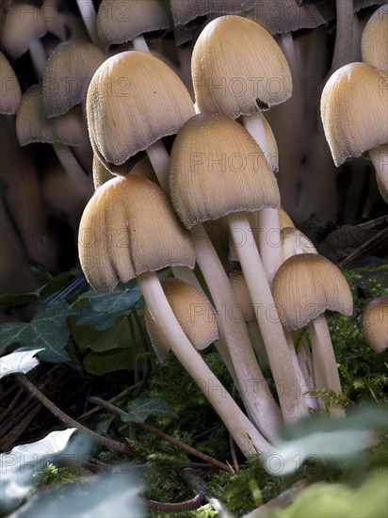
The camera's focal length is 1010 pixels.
Estimate how far from the lens the small mushroom at pixel [309, 306] is. In centimetres, please. A rough figure will do. Answer in a sentence. Answer: The small mushroom at pixel [309, 306] is at a depth of 22 centimeters.
Find the difference in distance from the camera, the thin twig at pixel [163, 434] versus the mushroom at pixel [229, 193]. In centimetres, please. A rough figure will do. Answer in a sentence. Answer: Relative to the mushroom at pixel [229, 193], the thin twig at pixel [163, 434] is further back by 4 centimeters.
I want the depth gap: how far behind the ribbed mushroom cap at pixel [130, 233] is the point at [122, 7] (centimetres)? A rough figure will do. Answer in a sentence. Answer: Subtracting the depth of the ribbed mushroom cap at pixel [130, 233] from that of the point at [122, 7] gives 9 centimeters.
Give the depth of the mushroom stem at pixel [236, 338] relative to the camera. In centimetres, please. A rough figure will do. Answer in a sentence. Answer: The distance from the camera to the mushroom stem at pixel [236, 338] comes out to 24 centimeters.
In terms of depth, which comes first from the camera: the point at [0, 369] or the point at [327, 442]? Answer in a sentence. Answer: Of the point at [0, 369] and the point at [327, 442], nearest the camera position is the point at [327, 442].
How much distance separates the camera from the point at [104, 254] (centimetres)? A rough figure will do. Answer in a sentence. Answer: From where the picture was taken, the point at [104, 254] is about 22 centimeters away.
